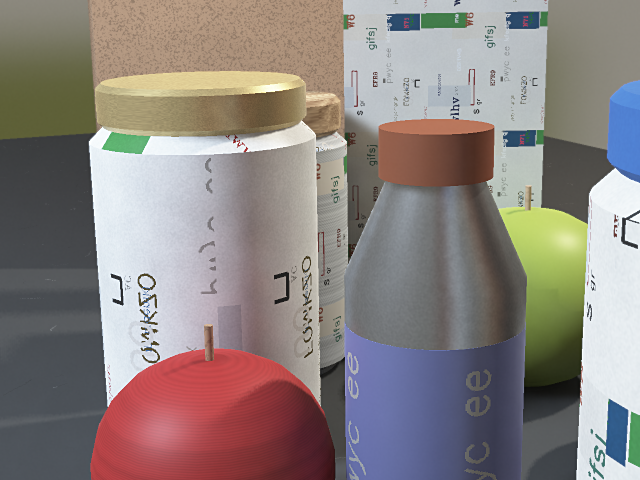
> If I'm looking through this camera, how far away is the jar at (206, 220) (cm)? Number only.
33.3
> Give an estimate of the distance between the jar at (206, 220) and the point at (79, 156). Measure in cm. Number only.
75.5
> Depth of the bottle at (435, 315) from the viewer (cm)? Number only.
25.8
